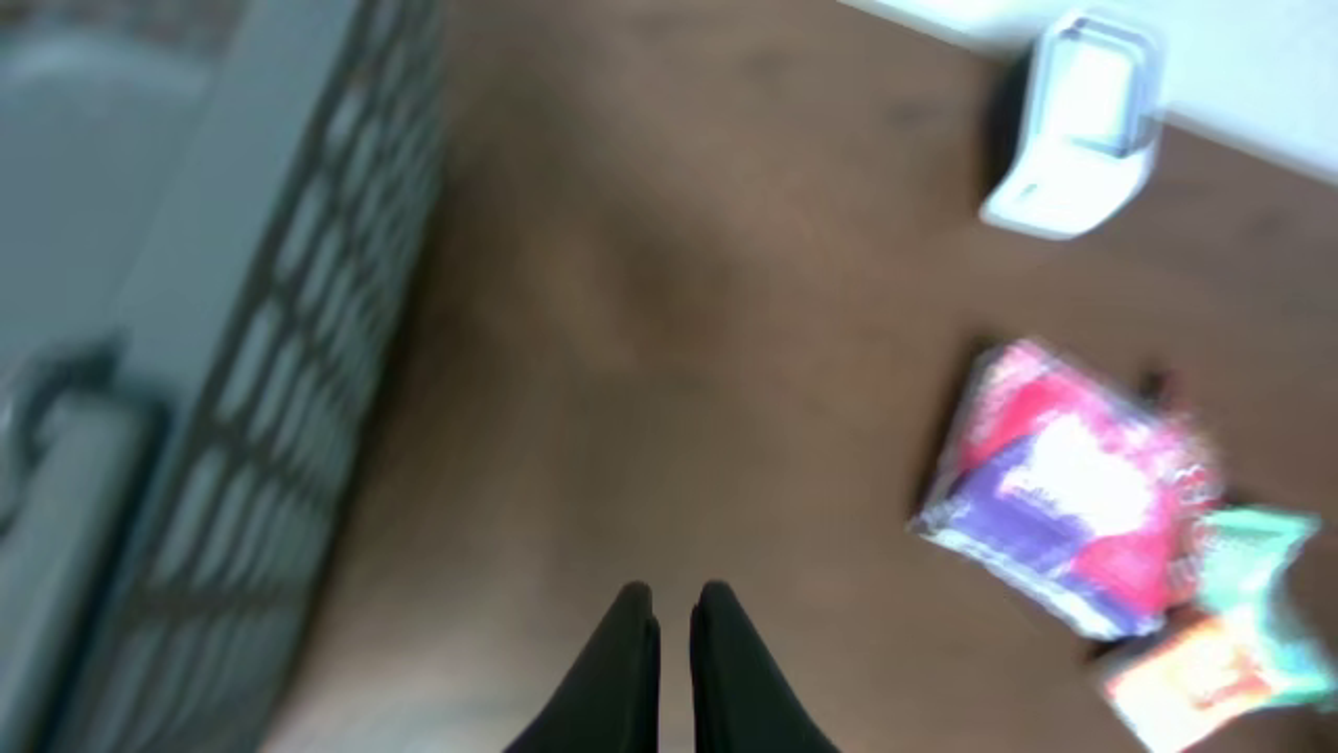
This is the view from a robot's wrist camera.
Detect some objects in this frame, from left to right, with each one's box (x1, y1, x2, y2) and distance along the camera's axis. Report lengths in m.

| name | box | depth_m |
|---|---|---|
| pink and purple packet | [914, 341, 1221, 640] | 0.369 |
| white plastic container | [981, 13, 1162, 241] | 0.445 |

